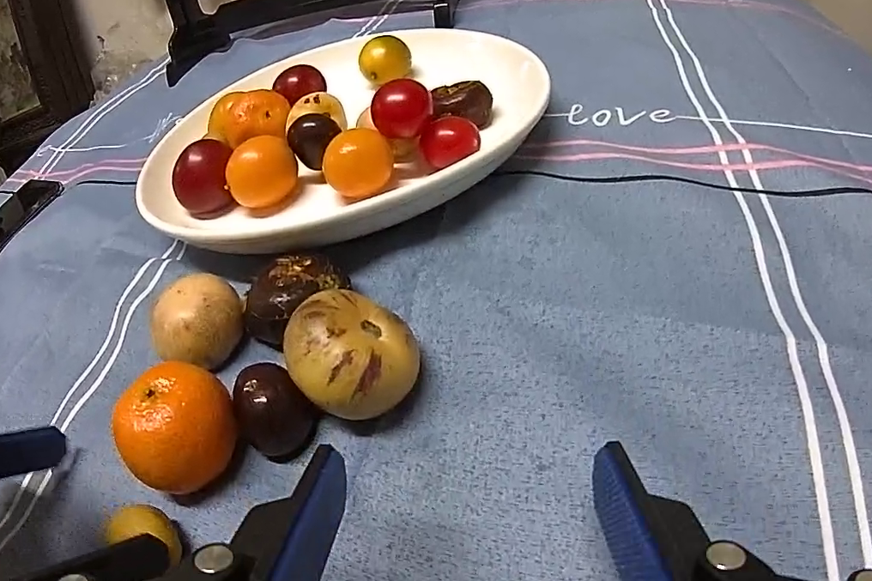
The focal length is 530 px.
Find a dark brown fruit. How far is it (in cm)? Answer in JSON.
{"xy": [291, 277], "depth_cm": 19.8}
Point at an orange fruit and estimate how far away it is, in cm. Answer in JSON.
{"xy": [172, 425], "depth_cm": 14.3}
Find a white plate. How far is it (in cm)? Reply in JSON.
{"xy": [448, 57], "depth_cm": 35.0}
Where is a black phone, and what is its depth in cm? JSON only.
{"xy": [33, 196], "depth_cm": 36.3}
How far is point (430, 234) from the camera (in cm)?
23.6
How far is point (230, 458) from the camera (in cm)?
16.0
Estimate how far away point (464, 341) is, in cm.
19.0
